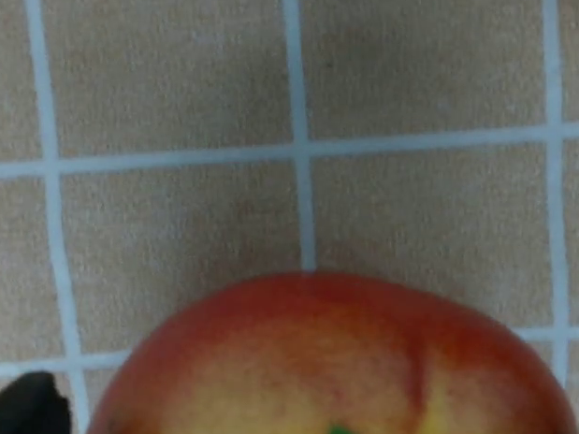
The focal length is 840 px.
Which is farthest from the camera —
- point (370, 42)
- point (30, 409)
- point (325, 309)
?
point (370, 42)

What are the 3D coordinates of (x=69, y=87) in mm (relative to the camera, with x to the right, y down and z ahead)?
(-42, -25, 163)

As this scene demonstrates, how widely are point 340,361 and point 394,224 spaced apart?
0.179ft

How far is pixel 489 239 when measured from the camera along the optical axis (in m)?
0.167

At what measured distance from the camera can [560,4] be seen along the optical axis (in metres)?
0.160

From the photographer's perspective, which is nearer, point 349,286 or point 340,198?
point 349,286

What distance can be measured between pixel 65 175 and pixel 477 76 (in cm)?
8.2

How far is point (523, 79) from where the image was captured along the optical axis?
162mm

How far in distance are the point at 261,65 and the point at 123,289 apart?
0.171 ft

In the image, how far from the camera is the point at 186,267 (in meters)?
0.168

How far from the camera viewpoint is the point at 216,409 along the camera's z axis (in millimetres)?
114

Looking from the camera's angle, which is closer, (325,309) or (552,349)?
(325,309)

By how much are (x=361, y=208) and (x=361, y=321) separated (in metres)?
0.046

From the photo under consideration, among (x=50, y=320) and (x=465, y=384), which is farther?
(x=50, y=320)

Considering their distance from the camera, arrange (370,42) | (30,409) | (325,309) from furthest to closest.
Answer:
1. (370,42)
2. (325,309)
3. (30,409)

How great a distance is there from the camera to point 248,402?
0.114 meters

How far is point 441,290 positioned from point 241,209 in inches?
1.70

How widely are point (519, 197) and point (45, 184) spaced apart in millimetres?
93

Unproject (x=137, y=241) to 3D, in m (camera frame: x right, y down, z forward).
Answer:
(-0.030, 0.005, 0.168)

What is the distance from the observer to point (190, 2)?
0.161 meters

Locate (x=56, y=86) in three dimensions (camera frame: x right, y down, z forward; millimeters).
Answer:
(-45, -25, 163)

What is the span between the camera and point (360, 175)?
16.5cm

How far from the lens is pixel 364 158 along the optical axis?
6.47 inches
